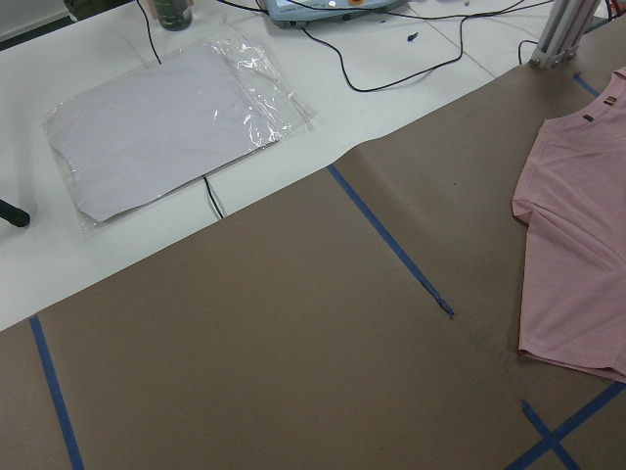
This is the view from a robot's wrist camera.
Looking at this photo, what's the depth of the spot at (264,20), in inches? about 37.1 inches
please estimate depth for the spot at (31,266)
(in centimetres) about 66.9 centimetres
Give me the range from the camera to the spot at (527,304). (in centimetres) about 50.4 centimetres
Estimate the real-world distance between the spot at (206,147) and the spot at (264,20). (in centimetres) about 35.5 centimetres
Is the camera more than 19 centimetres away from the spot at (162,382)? yes
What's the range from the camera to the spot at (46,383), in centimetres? about 48.2 centimetres
